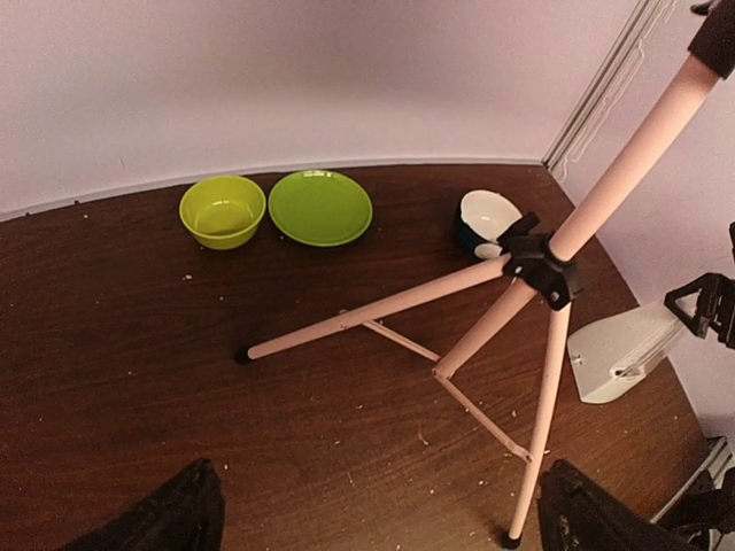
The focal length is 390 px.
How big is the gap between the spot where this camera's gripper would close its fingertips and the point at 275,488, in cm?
31.2

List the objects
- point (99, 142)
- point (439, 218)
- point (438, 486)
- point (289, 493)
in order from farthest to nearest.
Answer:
point (439, 218) → point (99, 142) → point (438, 486) → point (289, 493)

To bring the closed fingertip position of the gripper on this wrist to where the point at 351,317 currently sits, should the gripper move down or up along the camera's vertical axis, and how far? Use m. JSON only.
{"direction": "up", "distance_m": 0.028}

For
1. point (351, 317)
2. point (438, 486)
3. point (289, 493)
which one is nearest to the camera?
point (351, 317)

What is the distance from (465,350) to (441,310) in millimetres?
159

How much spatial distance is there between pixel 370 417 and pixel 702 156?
709mm

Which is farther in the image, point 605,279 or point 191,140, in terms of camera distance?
point 605,279

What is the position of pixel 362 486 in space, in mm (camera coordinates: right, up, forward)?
(-16, -208, 368)

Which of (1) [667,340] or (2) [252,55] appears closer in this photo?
(1) [667,340]

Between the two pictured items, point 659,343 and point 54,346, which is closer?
point 54,346

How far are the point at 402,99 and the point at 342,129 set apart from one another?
0.359 ft

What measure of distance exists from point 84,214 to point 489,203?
630mm

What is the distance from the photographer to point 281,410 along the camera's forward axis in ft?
1.29

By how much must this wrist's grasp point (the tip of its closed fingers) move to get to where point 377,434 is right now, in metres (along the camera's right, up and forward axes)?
(-0.001, -0.108, 0.310)

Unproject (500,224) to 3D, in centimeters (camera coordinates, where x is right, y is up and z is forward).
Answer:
(19.4, 9.9, 58.4)

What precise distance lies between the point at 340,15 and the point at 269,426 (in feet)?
1.68

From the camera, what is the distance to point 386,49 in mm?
492

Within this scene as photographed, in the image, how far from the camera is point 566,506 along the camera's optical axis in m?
0.08

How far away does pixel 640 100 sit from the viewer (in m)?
0.59

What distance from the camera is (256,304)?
45.4 cm

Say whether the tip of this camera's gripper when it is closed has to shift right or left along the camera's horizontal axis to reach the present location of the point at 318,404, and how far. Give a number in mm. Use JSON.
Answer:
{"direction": "left", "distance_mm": 65}

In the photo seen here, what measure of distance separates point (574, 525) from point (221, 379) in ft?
1.28

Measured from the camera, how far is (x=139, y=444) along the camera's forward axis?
0.33 m

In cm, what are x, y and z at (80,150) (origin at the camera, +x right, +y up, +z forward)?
(-43.5, 20.0, 42.8)

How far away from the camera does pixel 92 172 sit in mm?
466

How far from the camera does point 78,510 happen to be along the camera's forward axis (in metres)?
0.27

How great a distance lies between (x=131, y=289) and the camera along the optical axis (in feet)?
1.38
